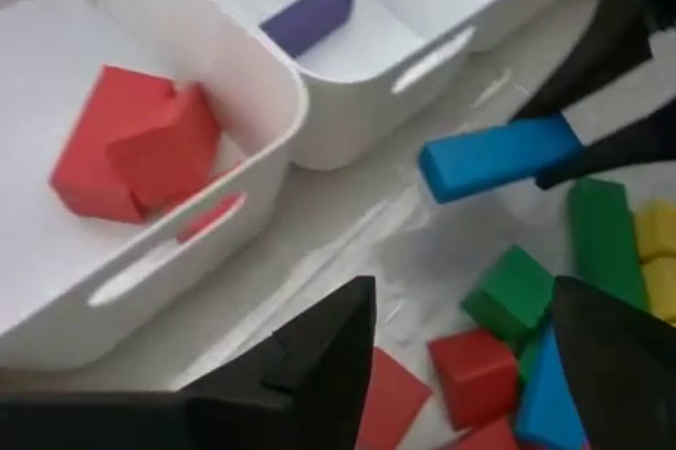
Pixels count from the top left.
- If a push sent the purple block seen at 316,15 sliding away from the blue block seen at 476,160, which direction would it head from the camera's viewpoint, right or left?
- left
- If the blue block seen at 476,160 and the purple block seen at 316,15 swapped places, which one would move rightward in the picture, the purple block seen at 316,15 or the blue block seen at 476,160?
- the purple block
